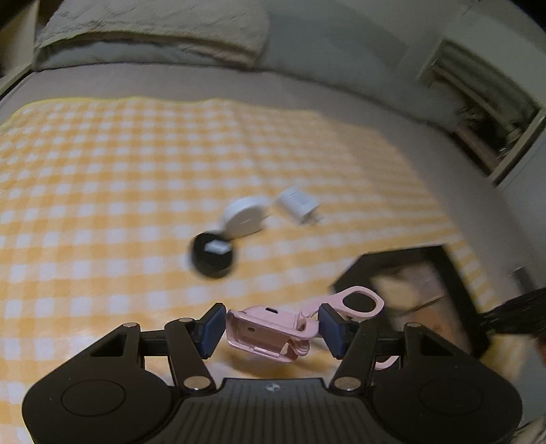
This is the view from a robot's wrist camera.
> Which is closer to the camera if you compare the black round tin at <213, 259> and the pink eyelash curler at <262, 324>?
the pink eyelash curler
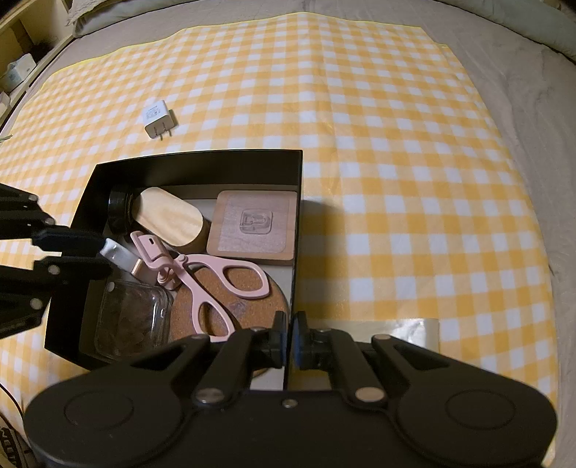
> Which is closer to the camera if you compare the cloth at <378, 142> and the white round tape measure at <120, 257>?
the white round tape measure
